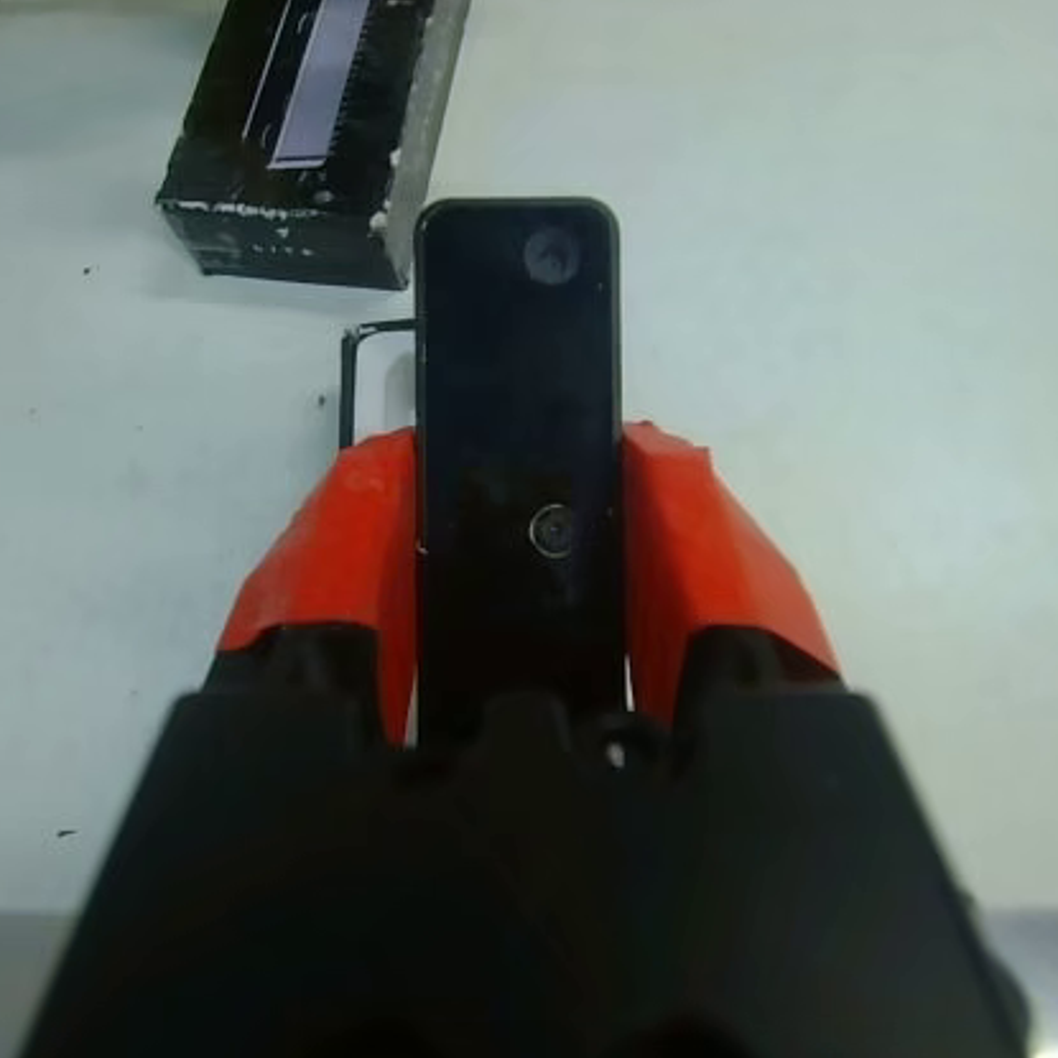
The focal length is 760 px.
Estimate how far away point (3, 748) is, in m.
0.156
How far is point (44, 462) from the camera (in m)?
0.178
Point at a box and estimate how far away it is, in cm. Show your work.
Position in the image: (299, 166)
Opposite edges: (211, 51), (445, 102)
Apparent size = √((445 − 211)² + (102 − 51)²) = 239 px
True size ≈ 5.7 cm
Distance = focal length × true size ÷ apparent size = 760 × 5.7 ÷ 239 = 18.1 cm
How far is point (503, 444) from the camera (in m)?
0.107
